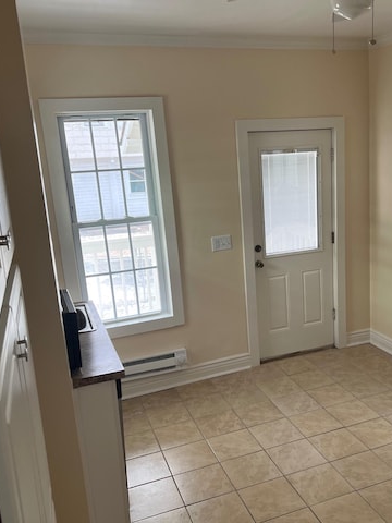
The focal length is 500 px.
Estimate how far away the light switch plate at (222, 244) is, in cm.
393.9
